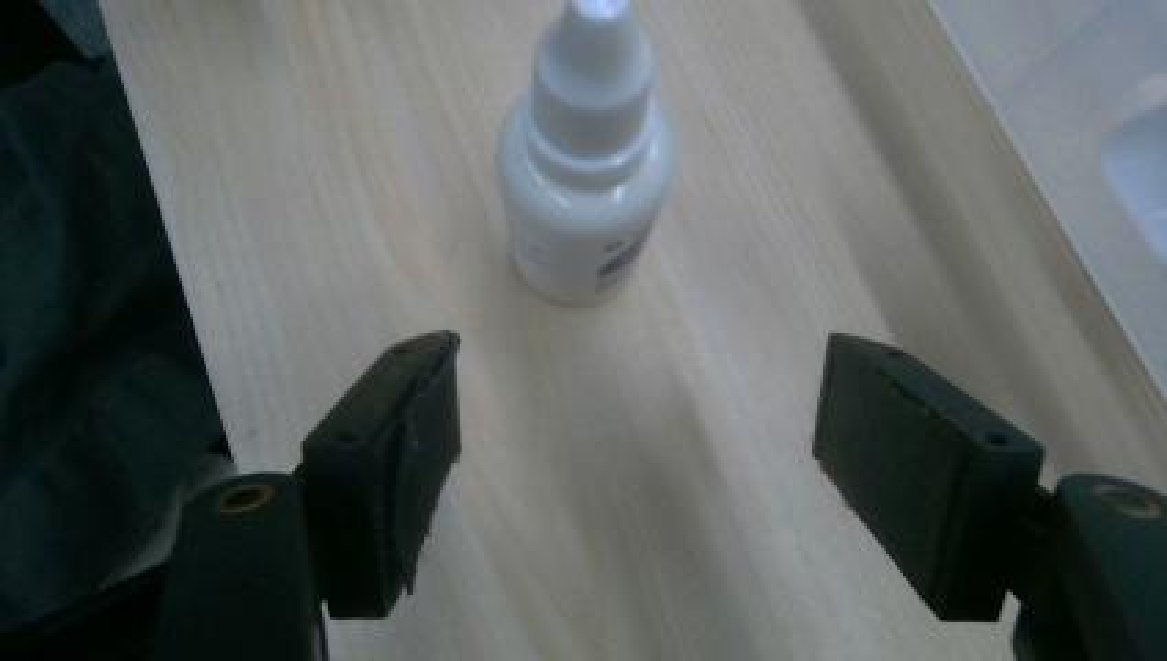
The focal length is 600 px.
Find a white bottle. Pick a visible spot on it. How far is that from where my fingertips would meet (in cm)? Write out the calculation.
Where the fingertips would meet: at (629, 376), depth ~ 11.2 cm
White bottle: at (584, 144), depth ~ 9.0 cm
Forward = object depth - fingertip depth = 9.0 - 11.2 = -2.2 cm
Right of the fingertips ~ -0.8 cm
Down from the fingertips ~ -3.7 cm
Straight-line distance = sqrt(forward**2 + right**2 + down**2) = sqrt((-2.2)**2 + (-0.8)**2 + (-3.7)**2) = 4.4 cm
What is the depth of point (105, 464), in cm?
18.2
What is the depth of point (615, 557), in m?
0.138
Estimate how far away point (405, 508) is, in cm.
7.6
